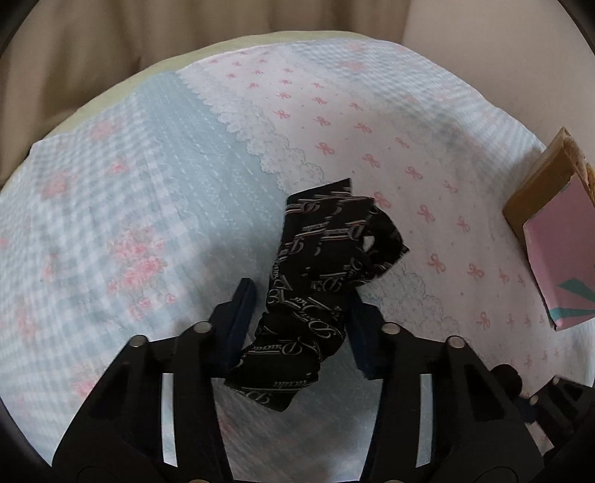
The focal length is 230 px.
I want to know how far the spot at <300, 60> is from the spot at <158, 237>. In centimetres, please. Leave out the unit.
25.3
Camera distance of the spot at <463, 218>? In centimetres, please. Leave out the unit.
12.4
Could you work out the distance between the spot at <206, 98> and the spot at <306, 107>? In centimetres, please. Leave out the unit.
9.0
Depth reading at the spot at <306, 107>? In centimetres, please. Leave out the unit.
16.3
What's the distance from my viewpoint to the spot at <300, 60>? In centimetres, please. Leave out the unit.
22.2
